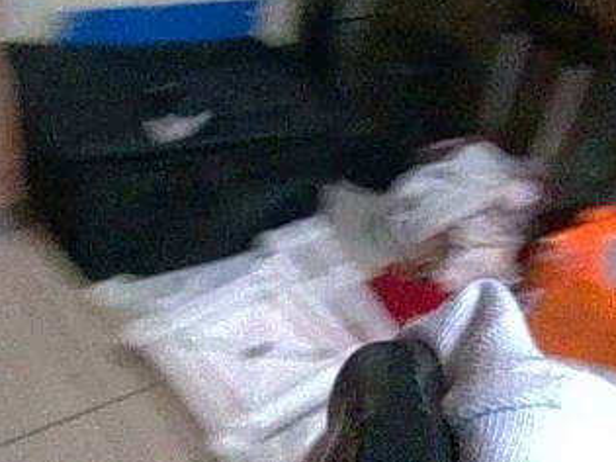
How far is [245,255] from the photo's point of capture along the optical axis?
4.071 feet

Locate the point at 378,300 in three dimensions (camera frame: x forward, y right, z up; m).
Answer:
(1.152, 0.102, -0.102)

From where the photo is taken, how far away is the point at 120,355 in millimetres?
1129

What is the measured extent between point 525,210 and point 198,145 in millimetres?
491

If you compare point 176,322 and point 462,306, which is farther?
point 176,322

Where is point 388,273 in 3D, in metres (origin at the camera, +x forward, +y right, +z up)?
(1.218, 0.122, -0.066)

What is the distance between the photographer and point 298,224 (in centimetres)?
127.6

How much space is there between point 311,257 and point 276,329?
16.4cm

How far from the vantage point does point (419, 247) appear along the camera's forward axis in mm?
1248

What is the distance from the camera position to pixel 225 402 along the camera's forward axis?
1.00 m

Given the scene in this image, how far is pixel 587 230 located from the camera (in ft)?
3.11

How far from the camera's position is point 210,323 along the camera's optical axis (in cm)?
109.5

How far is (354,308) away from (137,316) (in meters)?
0.32

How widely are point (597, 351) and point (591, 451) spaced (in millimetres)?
871

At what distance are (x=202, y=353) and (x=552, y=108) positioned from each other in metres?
0.62

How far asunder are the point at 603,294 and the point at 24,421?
2.360 feet

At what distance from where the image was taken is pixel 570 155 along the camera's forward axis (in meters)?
1.15

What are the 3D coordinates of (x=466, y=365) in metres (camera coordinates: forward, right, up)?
(0.091, 0.018, -0.016)

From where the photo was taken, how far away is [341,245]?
1348 mm
